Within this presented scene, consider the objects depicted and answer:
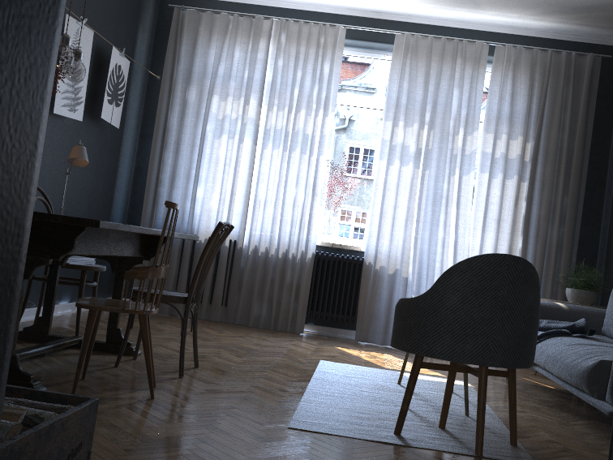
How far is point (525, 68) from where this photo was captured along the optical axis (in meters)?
6.30

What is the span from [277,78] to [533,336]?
4120mm

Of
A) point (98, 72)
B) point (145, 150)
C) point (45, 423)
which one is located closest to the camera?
point (45, 423)

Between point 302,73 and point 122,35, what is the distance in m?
1.56

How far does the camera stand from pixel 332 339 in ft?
20.5

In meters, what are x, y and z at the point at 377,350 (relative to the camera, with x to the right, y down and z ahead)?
(0.58, 0.99, 5.87)

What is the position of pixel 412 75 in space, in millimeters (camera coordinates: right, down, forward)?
(939, -1366, 6334)

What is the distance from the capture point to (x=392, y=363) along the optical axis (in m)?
5.25

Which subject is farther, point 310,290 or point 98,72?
point 310,290

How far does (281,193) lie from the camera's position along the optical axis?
21.0ft

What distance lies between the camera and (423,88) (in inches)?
250

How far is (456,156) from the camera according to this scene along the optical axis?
6.25 metres

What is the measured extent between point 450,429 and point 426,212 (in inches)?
127

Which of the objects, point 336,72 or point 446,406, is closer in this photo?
point 446,406

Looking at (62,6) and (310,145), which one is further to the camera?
(310,145)

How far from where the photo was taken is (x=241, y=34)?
258 inches

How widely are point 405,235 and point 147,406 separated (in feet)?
12.2

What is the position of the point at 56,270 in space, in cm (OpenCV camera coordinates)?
(-144, 23, 418)

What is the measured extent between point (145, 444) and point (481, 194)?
448 cm

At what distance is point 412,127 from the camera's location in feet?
20.7

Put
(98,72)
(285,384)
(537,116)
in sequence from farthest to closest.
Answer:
(537,116), (98,72), (285,384)

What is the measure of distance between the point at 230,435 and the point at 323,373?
5.60ft

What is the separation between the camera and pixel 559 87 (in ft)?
20.5
